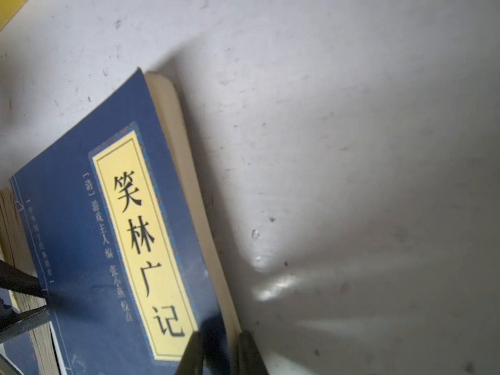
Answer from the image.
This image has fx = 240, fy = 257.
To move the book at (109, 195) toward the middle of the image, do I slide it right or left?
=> right
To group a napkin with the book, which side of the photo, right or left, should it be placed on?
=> left
